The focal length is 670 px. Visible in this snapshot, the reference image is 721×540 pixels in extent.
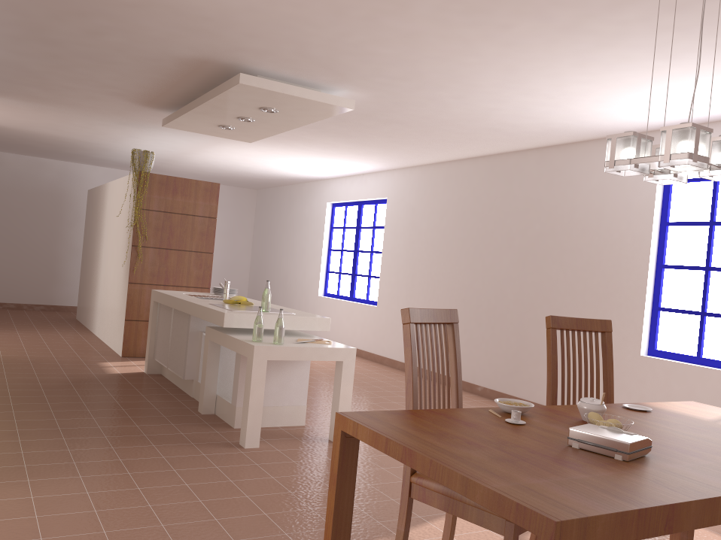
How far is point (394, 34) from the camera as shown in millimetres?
3715

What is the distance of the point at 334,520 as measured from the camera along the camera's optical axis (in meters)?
2.02

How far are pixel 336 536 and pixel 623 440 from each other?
0.89 metres

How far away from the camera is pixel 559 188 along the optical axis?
242 inches

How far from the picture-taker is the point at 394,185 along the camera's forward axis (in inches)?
338

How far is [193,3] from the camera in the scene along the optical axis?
3.52 meters

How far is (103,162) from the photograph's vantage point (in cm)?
1068

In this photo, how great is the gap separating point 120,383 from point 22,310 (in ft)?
19.6

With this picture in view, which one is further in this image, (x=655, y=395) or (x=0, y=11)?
(x=655, y=395)

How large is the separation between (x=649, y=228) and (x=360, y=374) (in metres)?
3.53

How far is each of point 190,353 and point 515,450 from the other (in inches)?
161

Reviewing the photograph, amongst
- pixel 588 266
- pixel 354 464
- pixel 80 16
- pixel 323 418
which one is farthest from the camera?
pixel 588 266

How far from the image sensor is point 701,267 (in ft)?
16.4

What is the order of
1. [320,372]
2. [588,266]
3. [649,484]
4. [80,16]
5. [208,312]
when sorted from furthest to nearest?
[320,372] > [588,266] > [208,312] > [80,16] > [649,484]

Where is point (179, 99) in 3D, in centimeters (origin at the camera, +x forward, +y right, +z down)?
(579, -157, -148)

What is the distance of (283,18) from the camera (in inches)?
143

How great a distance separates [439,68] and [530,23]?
947 millimetres

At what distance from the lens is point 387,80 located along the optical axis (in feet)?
15.2

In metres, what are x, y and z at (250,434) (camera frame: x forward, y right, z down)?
(4.17, -0.68, 1.03)

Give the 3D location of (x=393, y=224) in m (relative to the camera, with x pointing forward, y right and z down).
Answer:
(8.53, 0.42, -0.58)

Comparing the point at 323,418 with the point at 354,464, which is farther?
the point at 323,418

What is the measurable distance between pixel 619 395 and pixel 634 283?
3.03ft

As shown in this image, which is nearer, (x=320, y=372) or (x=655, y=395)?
(x=655, y=395)
